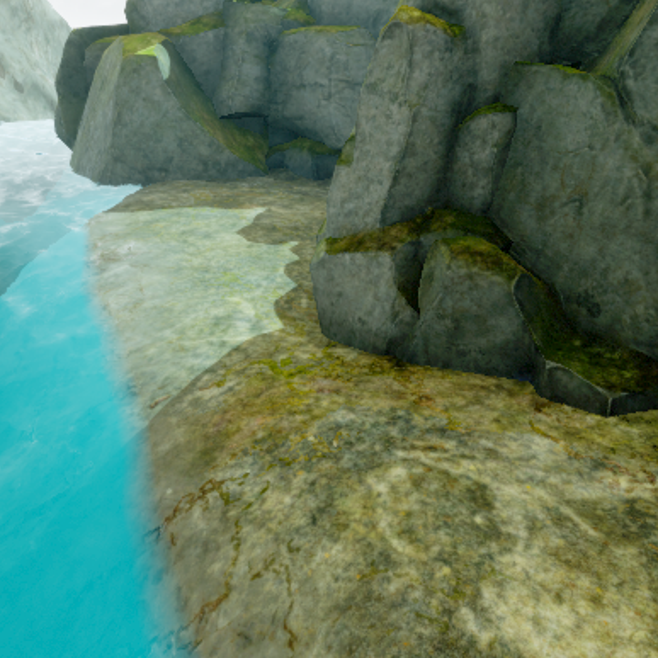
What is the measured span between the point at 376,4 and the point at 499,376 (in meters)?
19.0

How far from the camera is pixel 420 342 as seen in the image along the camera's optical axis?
756cm

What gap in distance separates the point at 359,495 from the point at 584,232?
13.8 feet

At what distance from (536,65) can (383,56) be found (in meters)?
2.00

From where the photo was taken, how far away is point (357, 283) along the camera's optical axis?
26.6ft

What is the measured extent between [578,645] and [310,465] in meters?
2.59

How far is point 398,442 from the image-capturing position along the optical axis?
5.86 m

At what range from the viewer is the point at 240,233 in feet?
47.6

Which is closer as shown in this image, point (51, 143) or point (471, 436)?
point (471, 436)

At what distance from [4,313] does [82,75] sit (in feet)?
62.1

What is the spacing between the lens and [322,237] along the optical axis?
9.00 meters

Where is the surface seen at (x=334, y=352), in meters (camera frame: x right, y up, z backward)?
(0.05, -0.31, -8.20)

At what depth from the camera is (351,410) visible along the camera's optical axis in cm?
649

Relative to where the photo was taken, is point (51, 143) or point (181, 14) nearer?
point (181, 14)

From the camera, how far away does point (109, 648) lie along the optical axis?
16.7 feet

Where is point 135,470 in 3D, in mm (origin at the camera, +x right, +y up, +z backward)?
(-2336, -1654, -6573)

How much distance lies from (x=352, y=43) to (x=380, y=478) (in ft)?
63.6

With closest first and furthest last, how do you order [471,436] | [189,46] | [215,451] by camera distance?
[471,436] < [215,451] < [189,46]

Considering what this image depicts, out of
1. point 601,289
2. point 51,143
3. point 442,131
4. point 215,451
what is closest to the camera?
point 215,451

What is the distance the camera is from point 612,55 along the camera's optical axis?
264 inches

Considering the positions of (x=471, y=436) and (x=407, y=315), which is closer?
(x=471, y=436)

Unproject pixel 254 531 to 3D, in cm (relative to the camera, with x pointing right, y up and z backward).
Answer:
(-71, -182, -521)

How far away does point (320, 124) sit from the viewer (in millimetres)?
21463
